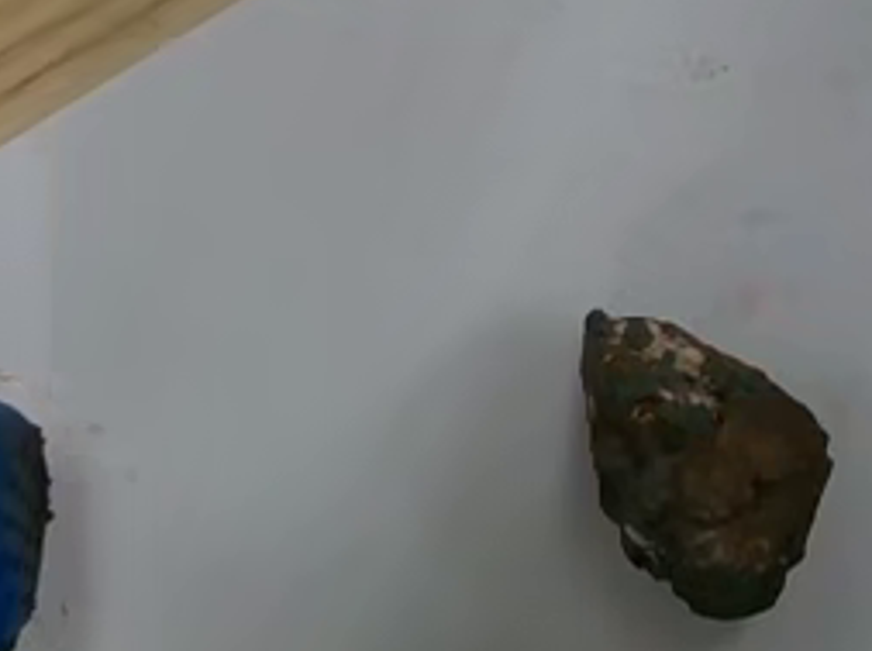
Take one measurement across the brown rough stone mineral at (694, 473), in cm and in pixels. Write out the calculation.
Physical size ≈ 2.0 cm
Edges: (586, 414), (807, 534)
Size in the image = √((807 - 586)² + (534 - 414)²) = 251 px
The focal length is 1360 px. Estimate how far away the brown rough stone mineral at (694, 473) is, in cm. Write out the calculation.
Depth = focal length × physical size / size in the image = 1360 × 2.0 / 251 = 10.8 cm
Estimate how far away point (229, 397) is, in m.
0.124
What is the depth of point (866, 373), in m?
0.121
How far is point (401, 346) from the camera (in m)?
0.122
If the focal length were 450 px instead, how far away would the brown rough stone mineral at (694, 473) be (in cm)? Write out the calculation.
Depth = focal length × physical size / size in the image = 450 × 2.0 / 251 = 3.6 cm
